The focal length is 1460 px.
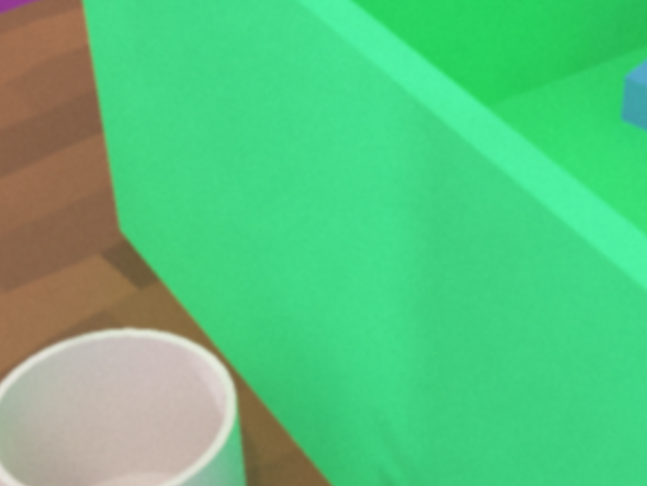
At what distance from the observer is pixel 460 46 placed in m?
0.766

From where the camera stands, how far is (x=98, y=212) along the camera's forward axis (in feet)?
2.442

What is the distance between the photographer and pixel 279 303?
0.574m

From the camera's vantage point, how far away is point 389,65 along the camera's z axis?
0.429 meters

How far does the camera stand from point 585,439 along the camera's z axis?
399 mm
